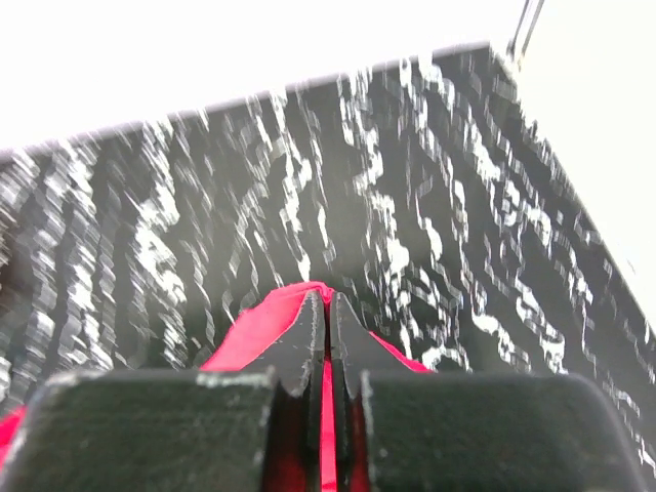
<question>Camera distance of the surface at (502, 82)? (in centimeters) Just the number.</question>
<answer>64.6</answer>
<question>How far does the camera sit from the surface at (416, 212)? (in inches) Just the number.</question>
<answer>22.2</answer>
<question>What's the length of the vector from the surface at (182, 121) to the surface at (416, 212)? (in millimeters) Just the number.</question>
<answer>436</answer>
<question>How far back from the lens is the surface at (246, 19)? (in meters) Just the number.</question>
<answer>0.571</answer>
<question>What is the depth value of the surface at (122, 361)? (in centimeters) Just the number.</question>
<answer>52.4</answer>
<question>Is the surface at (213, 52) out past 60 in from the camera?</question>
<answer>no</answer>
